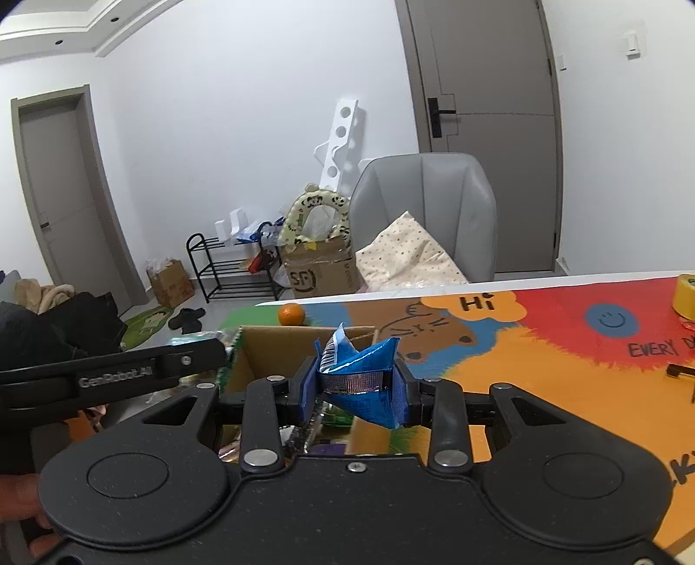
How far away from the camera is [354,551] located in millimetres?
35

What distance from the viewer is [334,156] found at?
1.698 metres

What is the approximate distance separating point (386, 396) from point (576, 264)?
75.27 inches

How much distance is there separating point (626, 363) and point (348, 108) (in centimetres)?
175.5

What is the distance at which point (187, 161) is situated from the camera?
195.6 centimetres

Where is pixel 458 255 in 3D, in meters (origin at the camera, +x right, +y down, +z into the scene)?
(0.323, -0.098, 0.999)

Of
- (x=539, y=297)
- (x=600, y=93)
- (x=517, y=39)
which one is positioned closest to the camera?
(x=539, y=297)

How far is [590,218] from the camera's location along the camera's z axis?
4.346 ft

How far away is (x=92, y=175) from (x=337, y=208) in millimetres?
2114

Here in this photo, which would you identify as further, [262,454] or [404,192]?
[404,192]

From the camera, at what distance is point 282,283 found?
2143mm

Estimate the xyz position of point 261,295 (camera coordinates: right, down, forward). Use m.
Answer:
(-0.668, 0.062, 2.214)

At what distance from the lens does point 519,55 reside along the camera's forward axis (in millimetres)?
1321

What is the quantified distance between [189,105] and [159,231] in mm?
1055

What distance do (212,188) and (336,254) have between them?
105.7cm

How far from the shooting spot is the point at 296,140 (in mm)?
1797

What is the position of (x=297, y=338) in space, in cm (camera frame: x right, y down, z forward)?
(-5.8, 5.1, 31.3)

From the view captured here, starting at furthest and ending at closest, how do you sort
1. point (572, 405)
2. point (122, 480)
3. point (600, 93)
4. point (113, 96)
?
1. point (113, 96)
2. point (600, 93)
3. point (572, 405)
4. point (122, 480)

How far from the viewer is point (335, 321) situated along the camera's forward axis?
19.66 inches

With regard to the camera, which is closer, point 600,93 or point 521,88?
point 600,93

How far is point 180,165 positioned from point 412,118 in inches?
63.71

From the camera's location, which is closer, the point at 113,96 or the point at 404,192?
the point at 404,192

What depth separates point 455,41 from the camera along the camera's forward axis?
1361mm
